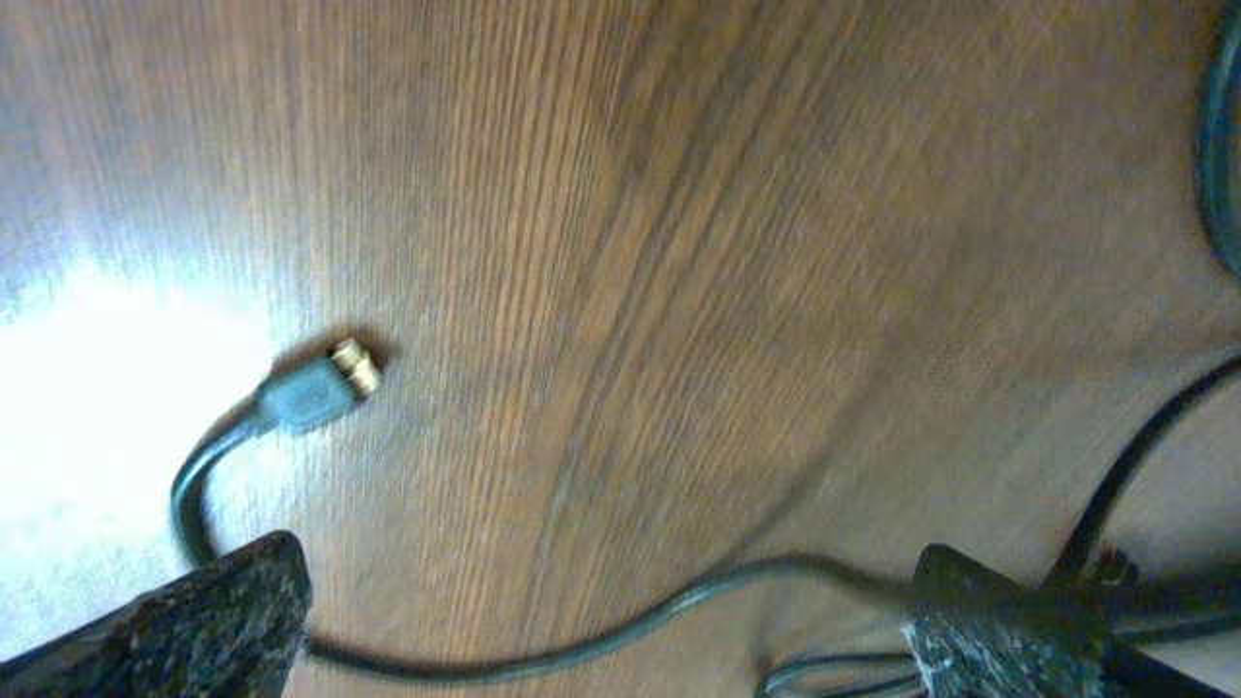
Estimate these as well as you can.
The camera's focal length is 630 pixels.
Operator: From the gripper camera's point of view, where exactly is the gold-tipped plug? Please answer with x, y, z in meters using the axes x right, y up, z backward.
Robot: (-0.064, -0.002, -0.148)
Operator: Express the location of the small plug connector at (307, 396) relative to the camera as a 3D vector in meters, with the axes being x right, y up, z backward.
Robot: (-0.075, -0.011, -0.148)
